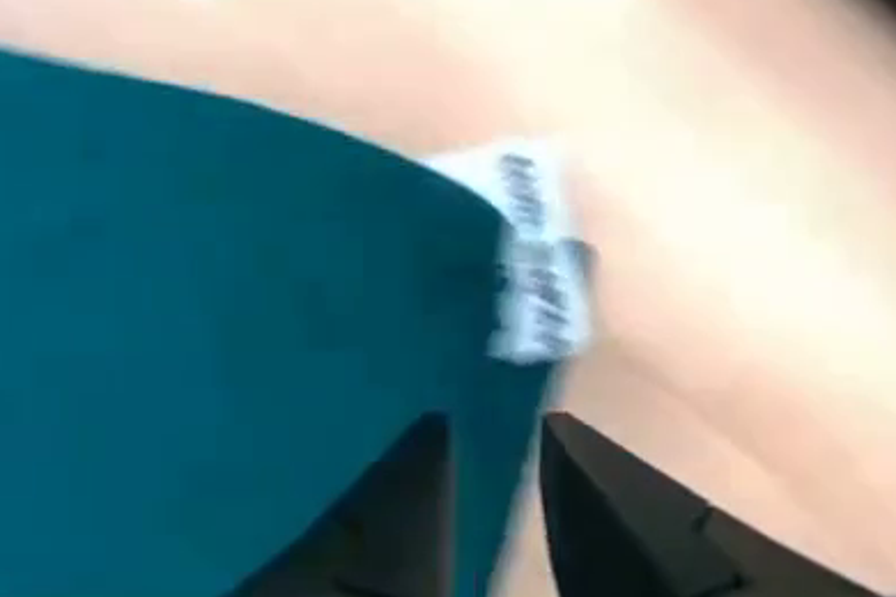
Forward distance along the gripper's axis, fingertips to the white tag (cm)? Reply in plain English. The white tag is 8.0cm ahead.
